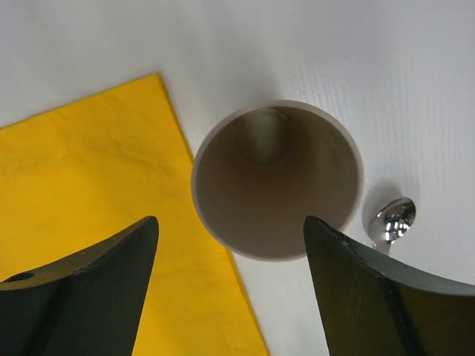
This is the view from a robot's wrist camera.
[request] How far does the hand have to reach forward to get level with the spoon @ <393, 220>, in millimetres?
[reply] 63 millimetres
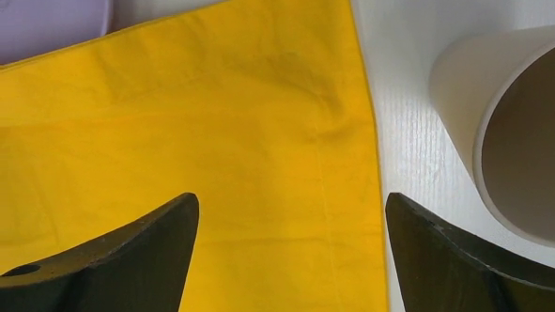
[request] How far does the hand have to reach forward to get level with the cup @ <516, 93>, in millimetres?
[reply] 96 millimetres
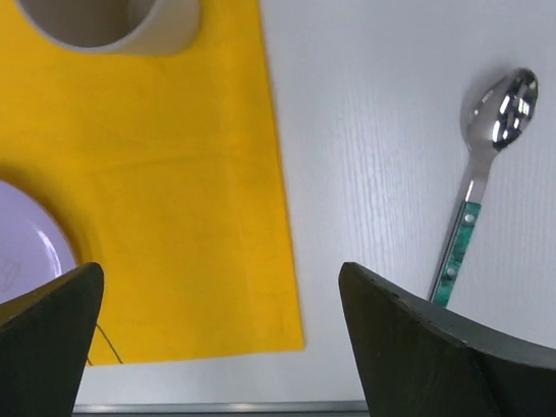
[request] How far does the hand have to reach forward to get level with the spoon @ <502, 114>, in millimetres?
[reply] 150 millimetres
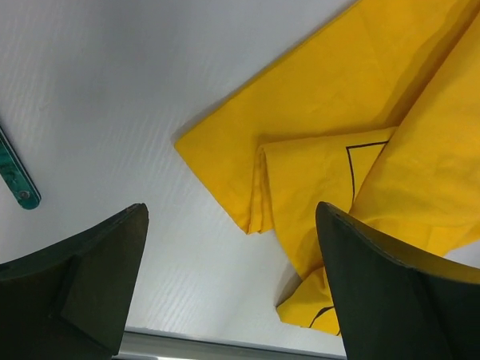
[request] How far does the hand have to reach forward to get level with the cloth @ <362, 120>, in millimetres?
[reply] 99 millimetres
